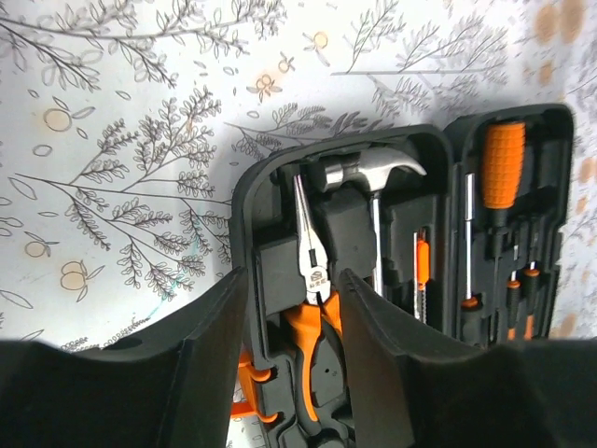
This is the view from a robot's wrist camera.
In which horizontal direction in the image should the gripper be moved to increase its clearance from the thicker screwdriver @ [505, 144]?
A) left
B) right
A)
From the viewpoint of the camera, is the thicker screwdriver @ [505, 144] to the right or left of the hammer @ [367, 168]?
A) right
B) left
A)
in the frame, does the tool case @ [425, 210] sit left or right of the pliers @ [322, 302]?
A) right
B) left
A)
